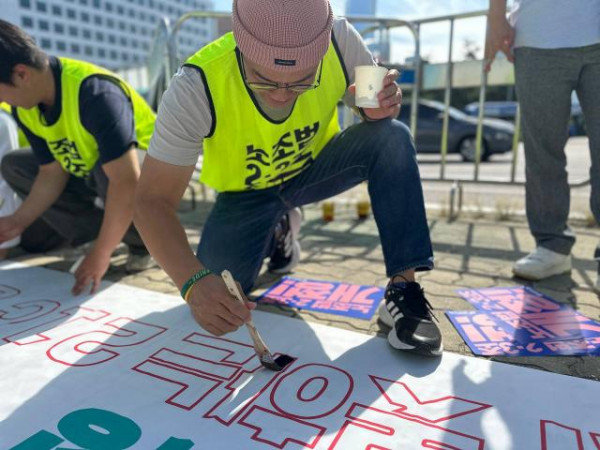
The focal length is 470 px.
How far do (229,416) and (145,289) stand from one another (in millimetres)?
1026

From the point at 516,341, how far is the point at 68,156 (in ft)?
6.10

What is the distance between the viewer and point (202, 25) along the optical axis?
72125 mm

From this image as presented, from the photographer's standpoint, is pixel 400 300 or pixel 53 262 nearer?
pixel 400 300

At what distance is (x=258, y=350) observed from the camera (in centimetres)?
129

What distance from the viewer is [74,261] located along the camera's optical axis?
2406mm

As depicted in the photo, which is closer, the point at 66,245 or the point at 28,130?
the point at 28,130

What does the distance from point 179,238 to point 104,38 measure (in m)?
80.0

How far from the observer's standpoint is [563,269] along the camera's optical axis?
2047mm

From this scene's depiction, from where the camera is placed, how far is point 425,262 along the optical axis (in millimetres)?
1459

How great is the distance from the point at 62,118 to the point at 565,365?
6.43 ft

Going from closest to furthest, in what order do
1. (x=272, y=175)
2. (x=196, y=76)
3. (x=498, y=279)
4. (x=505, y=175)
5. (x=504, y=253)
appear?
(x=196, y=76) → (x=272, y=175) → (x=498, y=279) → (x=504, y=253) → (x=505, y=175)

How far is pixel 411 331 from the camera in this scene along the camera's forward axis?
1.35 meters

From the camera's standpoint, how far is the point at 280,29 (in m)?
1.12

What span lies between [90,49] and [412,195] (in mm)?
77807

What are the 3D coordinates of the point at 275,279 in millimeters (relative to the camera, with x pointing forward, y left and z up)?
(2141, 111, -247)

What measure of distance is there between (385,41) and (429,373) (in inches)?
126

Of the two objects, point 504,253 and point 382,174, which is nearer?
point 382,174

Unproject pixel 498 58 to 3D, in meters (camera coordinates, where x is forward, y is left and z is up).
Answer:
(3.35, -1.41, 1.18)

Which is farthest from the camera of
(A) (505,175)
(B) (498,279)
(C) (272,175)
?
(A) (505,175)

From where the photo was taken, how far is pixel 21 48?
1703 mm

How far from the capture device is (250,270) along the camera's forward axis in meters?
1.78

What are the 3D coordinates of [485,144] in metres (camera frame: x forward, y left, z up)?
(8.73, -3.43, 1.49)
